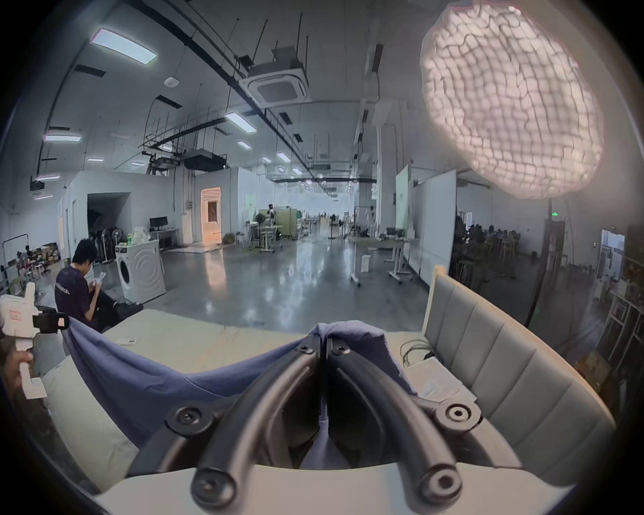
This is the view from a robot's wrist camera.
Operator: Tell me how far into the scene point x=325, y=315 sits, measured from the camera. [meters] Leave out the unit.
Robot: 2.14
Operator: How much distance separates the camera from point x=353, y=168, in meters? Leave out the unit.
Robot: 6.87
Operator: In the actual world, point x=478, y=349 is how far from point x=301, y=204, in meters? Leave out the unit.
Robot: 7.12
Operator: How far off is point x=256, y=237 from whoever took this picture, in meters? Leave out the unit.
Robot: 6.65
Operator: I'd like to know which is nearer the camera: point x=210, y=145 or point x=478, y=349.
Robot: point x=478, y=349
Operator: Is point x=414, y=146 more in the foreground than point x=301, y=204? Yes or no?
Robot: Yes
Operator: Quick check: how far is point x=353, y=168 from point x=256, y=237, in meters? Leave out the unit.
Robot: 4.51
